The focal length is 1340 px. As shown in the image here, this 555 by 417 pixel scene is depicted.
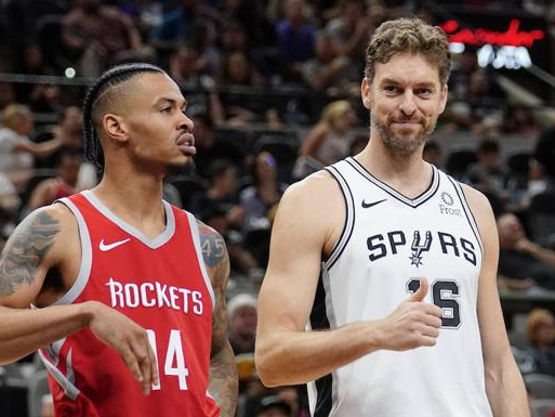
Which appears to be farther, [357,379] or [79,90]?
[79,90]

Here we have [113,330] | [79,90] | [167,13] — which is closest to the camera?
[113,330]

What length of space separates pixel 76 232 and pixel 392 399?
4.06ft

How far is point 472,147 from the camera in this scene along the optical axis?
17603 mm

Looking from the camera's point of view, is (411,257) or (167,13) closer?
(411,257)

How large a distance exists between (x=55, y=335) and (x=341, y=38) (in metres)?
14.8

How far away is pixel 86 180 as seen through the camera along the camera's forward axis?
504 inches

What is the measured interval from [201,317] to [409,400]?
0.80 m

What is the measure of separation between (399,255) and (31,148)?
9.60 meters

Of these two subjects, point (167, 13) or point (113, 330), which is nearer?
point (113, 330)

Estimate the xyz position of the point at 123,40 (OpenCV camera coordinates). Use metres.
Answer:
(-1.88, -2.05, 16.46)

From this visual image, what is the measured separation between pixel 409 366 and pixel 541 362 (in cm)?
794

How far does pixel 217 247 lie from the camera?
5038 millimetres

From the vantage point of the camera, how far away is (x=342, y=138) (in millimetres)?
14979

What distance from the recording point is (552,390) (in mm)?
11501

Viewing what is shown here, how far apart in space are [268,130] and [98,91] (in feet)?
37.8

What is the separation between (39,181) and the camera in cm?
1344

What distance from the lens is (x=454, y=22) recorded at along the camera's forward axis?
19.5m

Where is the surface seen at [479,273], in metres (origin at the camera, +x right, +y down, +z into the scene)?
(0.73, 0.24, 4.88)

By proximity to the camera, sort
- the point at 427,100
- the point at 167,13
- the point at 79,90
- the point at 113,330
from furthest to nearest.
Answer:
1. the point at 167,13
2. the point at 79,90
3. the point at 427,100
4. the point at 113,330

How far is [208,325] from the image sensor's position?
4847 millimetres

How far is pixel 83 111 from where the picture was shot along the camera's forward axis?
507 centimetres

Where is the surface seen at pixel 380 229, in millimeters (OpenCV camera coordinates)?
(362, 72, 4744)
